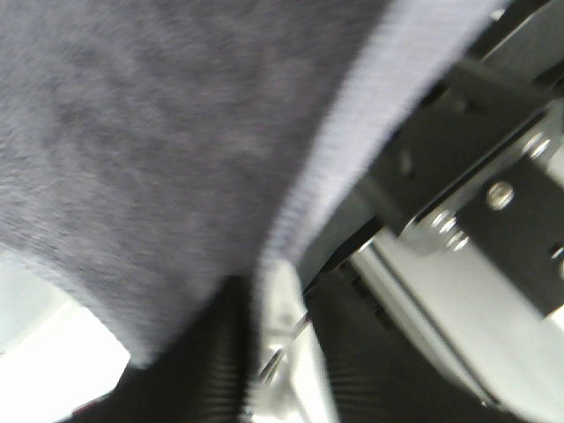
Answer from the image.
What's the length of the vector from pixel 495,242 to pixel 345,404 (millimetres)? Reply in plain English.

The real-world distance between pixel 495,242 and pixel 345,404 is approximately 134 millimetres.

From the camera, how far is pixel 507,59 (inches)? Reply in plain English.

Pixel 507,59 has a depth from the camera of 10.3 inches.

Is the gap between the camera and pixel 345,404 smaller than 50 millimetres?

no

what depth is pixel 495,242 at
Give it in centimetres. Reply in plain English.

The depth of pixel 495,242 is 19.6 centimetres.

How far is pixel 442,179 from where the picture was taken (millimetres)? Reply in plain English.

Seen from the camera, pixel 442,179 lies at a depth of 193 millimetres.

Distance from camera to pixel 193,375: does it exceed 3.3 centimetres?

yes

